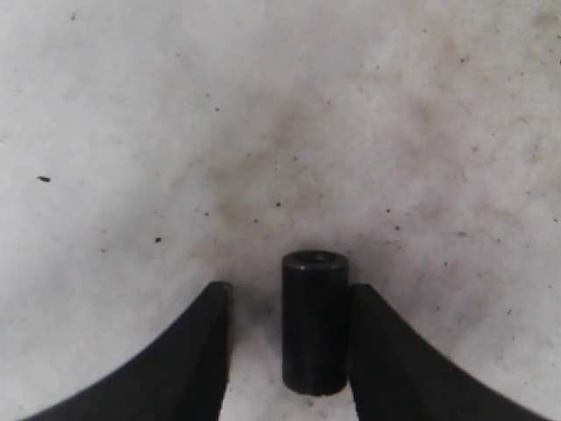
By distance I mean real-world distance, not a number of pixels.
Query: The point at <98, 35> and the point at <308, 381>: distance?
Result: 10.4 cm
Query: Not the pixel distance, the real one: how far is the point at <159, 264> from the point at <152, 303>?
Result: 1.1 cm
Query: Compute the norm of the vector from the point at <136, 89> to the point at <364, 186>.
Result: 6.7 cm
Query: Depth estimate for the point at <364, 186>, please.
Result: 12.3 cm
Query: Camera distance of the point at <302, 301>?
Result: 10.8 cm
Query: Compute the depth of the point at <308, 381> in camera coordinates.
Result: 11.0 cm
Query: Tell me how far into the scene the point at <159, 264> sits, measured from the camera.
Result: 12.0 cm
